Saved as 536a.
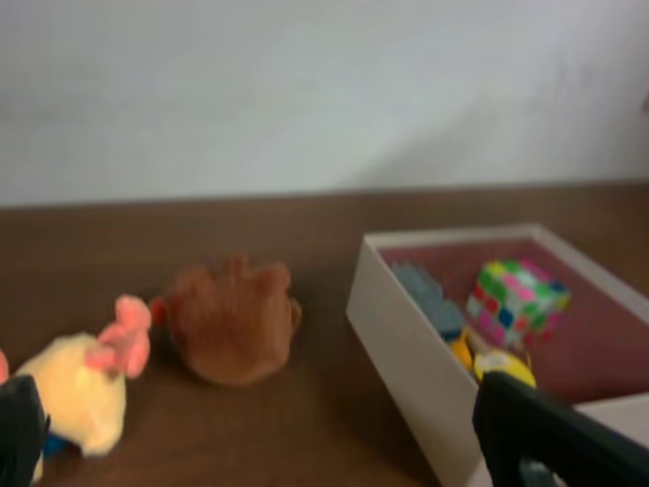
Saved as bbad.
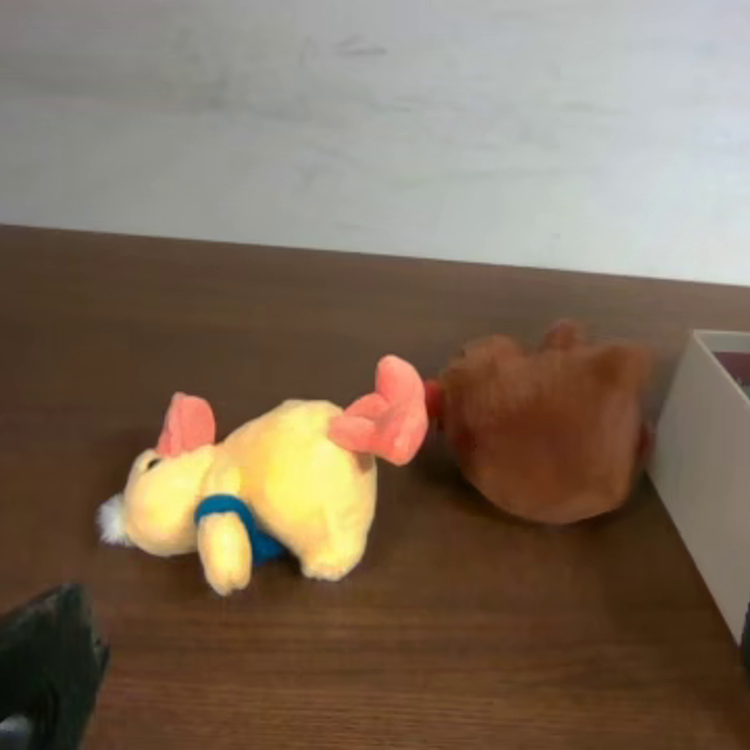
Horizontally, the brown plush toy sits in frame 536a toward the left.
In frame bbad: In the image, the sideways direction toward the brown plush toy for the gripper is right.
